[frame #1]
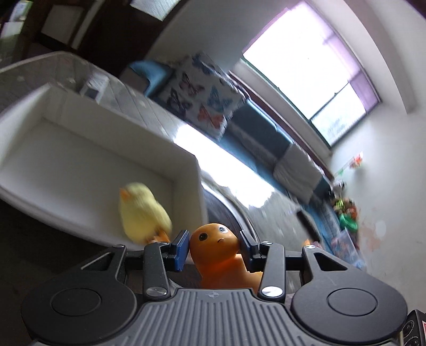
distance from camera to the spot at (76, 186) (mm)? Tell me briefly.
About 212 millimeters from the camera.

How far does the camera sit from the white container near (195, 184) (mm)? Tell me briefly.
Depth: 285 millimeters.

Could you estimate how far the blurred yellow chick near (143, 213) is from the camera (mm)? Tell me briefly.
Its depth is about 205 millimeters.

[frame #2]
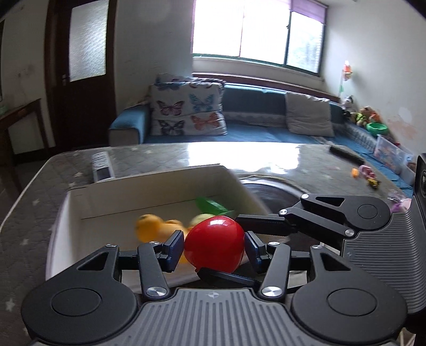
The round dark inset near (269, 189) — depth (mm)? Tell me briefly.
About 431 millimeters from the camera.

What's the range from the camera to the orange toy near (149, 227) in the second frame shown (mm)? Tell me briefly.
Roughly 247 millimeters from the viewpoint.

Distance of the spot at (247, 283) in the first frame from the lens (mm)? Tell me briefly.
122 millimeters.

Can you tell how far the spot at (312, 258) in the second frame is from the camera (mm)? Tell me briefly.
It's roughly 79 millimeters from the lens.

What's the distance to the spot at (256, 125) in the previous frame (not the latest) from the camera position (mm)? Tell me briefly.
1852 millimeters from the camera.

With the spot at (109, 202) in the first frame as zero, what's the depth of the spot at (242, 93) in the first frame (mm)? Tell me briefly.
It's 1296 millimeters deeper.

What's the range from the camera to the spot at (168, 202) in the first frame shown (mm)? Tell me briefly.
Around 314 millimeters.

